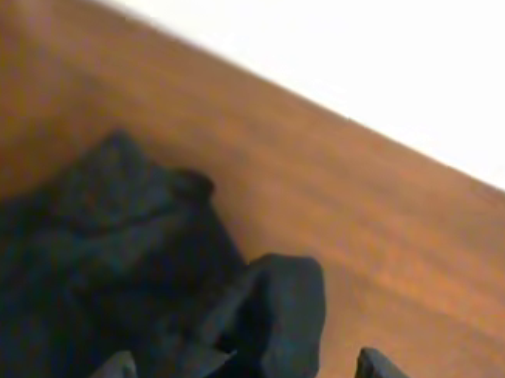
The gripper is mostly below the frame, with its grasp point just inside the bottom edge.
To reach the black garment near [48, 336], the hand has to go left.
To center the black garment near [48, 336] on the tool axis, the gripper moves 0.141 metres left and 0.170 metres down.
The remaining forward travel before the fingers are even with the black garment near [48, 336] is 0.202 metres.
